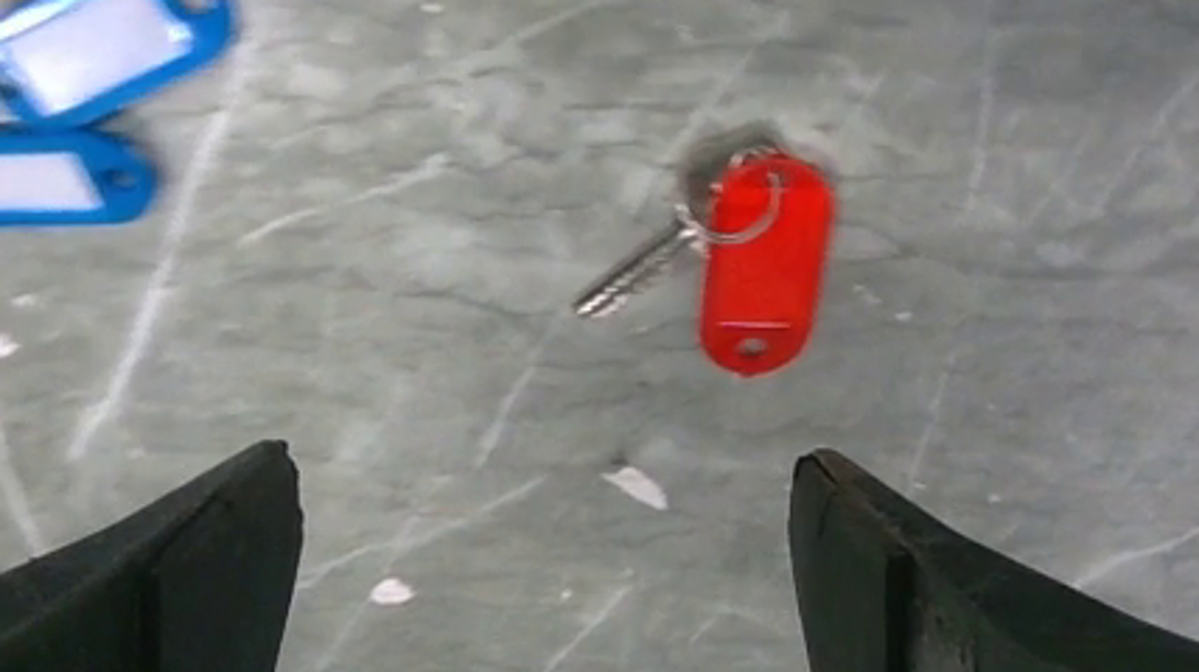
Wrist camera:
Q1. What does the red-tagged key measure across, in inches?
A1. approximately 0.9 inches

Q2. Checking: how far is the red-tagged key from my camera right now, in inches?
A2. approximately 7.9 inches

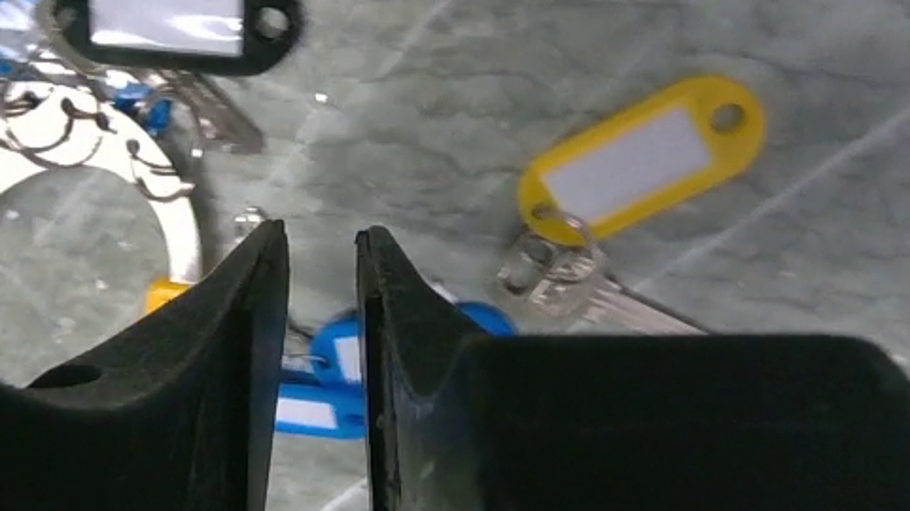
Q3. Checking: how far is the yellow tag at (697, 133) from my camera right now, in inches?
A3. approximately 5.6 inches

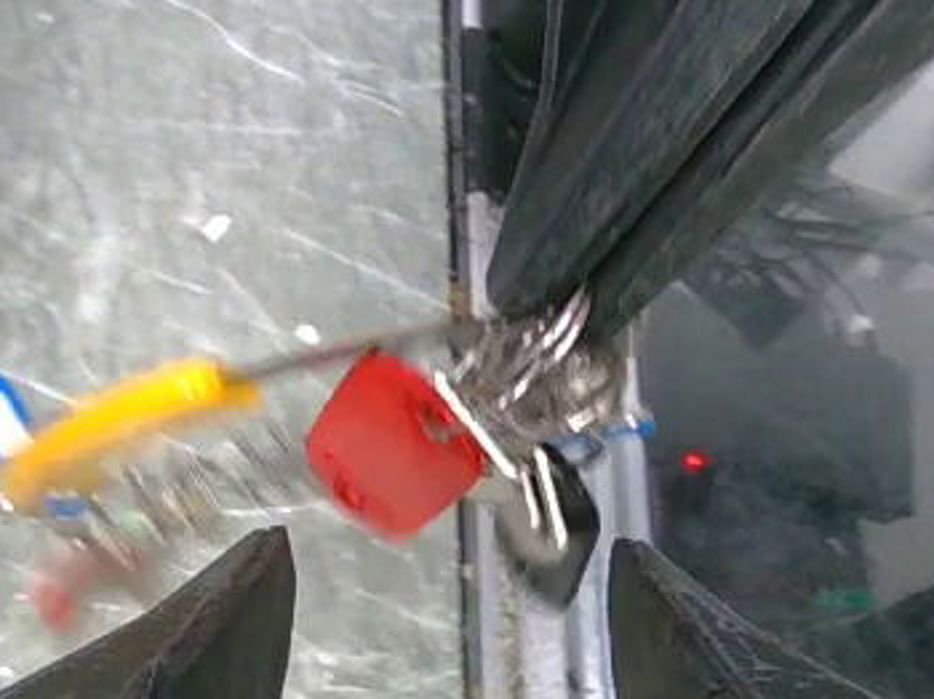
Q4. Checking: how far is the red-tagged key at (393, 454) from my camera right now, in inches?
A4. approximately 5.3 inches

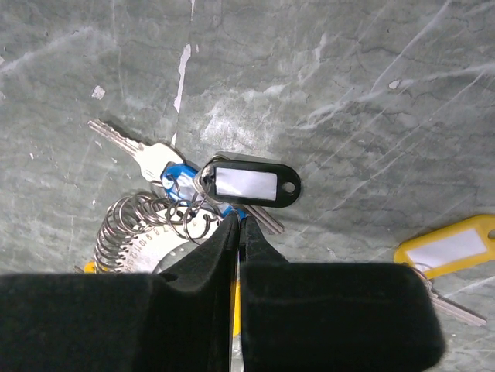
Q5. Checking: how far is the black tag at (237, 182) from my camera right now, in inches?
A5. approximately 5.8 inches

